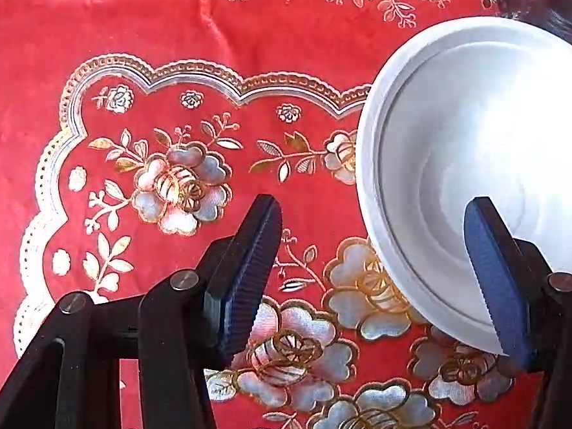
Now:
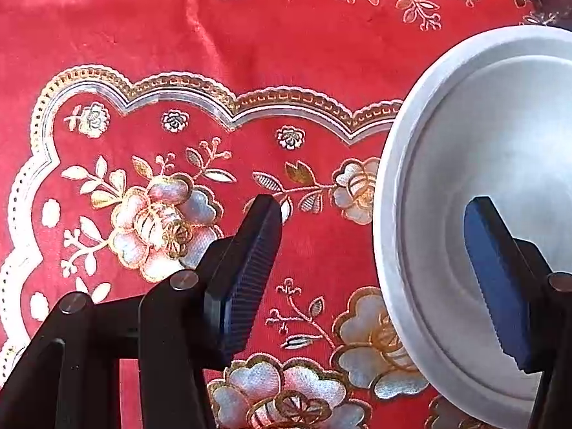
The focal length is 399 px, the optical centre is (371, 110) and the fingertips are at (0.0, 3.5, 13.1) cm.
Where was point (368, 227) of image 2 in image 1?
[354, 187]
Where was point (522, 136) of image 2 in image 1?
[482, 112]
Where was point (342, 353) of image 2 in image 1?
[332, 296]
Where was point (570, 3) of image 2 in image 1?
[530, 3]
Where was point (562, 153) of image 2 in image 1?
[519, 129]
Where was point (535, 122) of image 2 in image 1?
[493, 101]
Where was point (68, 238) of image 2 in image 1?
[92, 199]
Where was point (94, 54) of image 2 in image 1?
[119, 45]
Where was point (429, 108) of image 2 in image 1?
[397, 85]
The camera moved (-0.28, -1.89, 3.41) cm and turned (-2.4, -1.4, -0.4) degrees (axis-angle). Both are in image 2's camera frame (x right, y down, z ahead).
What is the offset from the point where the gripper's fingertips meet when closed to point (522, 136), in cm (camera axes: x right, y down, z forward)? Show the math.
Same point in image 1: (482, 112)
Lens distortion: small
Corrected for the turn = (482, 112) rotated by (2.4, 1.4, 0.4) degrees = (493, 96)
Shift in y = 96 - 136 = -40 px
Pixels from centre = 96 - 110 = -14 px
Depth = (focal length * move down - pixels from centre * move ahead) / shift = (399 * (-1.89) - (-14) * 3.41) / (-40) = (-754.11 - (-47.74)) / (-40) = -706.37 / (-40) = 17.7 cm
Right of the camera: about 7.0 cm
Down from the camera: about 1.2 cm
Offset = (right, down, depth) - fingertips = (7.0, 1.2, 17.7) - (0.0, 3.5, 13.1) = (7.0, -2.3, 4.6) cm
Would the fingertips close on that exact spot? no
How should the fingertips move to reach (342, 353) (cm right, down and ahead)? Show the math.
Same point in image 1: (332, 296)
Lens distortion: too large to triangulate
Depth: about 13.5 cm
Right of the camera: about -1.2 cm
Down from the camera: about 9.5 cm
Offset = (right, down, depth) - fingertips = (-1.2, 9.5, 13.5) - (0.0, 3.5, 13.1) = (-1.2, 6.0, 0.4) cm
Would the fingertips close on that exact spot? no
